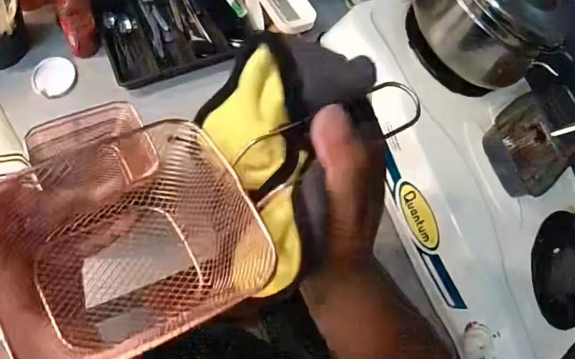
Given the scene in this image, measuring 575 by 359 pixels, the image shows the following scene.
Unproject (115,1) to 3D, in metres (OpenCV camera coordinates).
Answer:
(-0.292, -0.323, 0.697)

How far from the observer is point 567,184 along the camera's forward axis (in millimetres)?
751

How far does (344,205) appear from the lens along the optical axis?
222mm

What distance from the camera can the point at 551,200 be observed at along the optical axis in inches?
29.06

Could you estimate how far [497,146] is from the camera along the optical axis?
2.216 ft

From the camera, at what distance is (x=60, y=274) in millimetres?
234

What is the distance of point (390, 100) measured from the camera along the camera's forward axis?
0.707 m

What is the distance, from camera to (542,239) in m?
0.705

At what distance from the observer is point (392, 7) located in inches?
28.82

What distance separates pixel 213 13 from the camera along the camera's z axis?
0.748m
